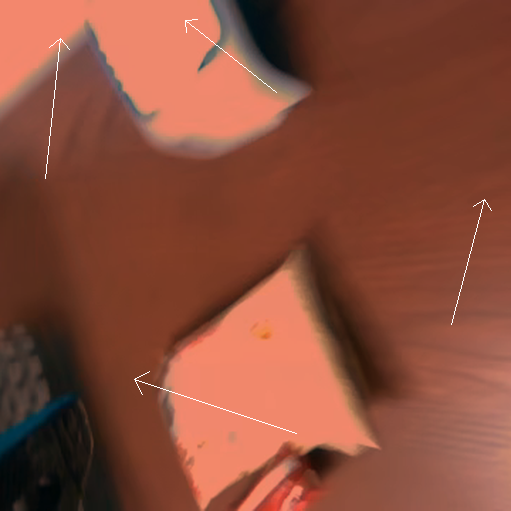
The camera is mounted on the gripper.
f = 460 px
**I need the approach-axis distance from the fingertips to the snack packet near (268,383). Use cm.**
17.4 cm.

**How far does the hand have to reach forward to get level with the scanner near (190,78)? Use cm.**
20.2 cm.

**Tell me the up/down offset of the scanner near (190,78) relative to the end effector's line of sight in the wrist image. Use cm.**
5.3 cm up.

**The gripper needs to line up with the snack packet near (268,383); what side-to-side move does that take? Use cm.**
2.7 cm left.

